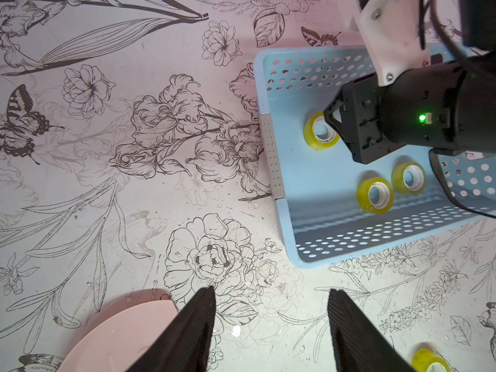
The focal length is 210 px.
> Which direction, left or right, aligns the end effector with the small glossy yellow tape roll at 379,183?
Right
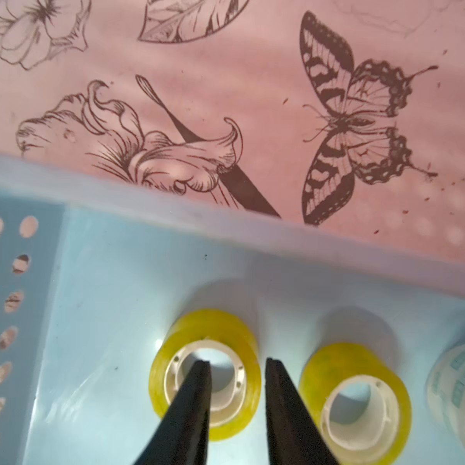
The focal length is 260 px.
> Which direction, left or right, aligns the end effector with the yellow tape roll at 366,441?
Right
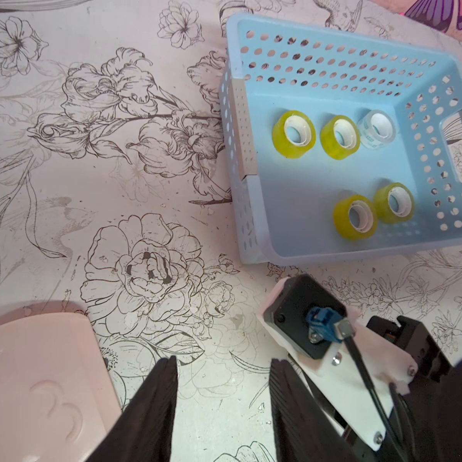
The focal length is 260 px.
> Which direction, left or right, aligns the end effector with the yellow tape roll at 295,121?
Right
